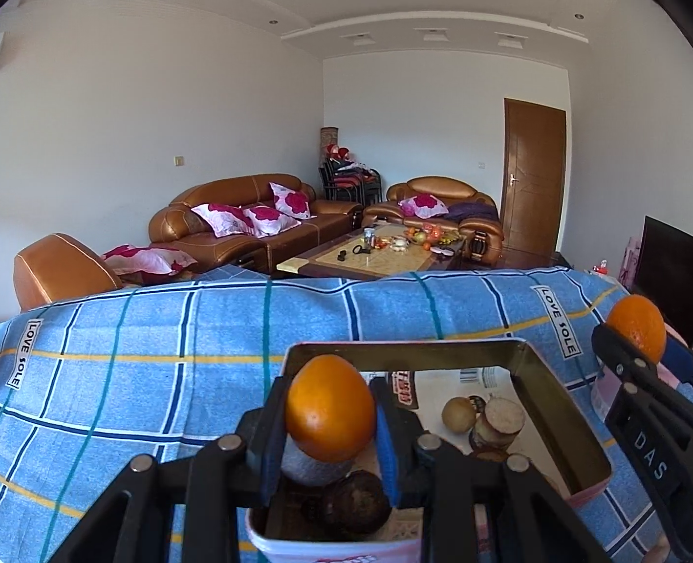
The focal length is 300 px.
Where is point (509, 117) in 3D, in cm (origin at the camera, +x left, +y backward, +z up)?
(-215.7, -308.7, 220.5)

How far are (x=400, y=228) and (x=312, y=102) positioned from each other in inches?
109.34

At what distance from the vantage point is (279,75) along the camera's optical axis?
9.872ft

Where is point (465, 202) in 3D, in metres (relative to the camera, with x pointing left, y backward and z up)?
(-1.370, -3.194, 0.936)

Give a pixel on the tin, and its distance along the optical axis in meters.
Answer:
(524, 362), 0.218 meters

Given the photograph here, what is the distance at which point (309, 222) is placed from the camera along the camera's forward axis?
2.706m

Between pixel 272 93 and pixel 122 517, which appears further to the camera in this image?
pixel 272 93

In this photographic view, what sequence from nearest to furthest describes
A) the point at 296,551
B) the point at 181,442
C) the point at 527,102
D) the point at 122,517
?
the point at 122,517
the point at 296,551
the point at 181,442
the point at 527,102

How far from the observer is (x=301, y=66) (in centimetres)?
331.1

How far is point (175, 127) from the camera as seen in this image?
2028mm

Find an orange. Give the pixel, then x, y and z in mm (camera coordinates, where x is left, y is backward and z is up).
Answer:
[331, 409], at (5, -91, -41)

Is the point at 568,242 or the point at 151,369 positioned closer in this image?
the point at 151,369

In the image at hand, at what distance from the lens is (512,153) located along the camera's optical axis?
3.243 meters

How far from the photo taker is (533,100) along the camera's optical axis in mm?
2841

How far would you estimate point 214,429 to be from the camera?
0.599 ft

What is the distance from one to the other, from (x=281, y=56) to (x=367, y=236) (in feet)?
10.011

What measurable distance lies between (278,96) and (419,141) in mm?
1907

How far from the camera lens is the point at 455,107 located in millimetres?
3319

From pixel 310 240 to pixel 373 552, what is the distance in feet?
8.064
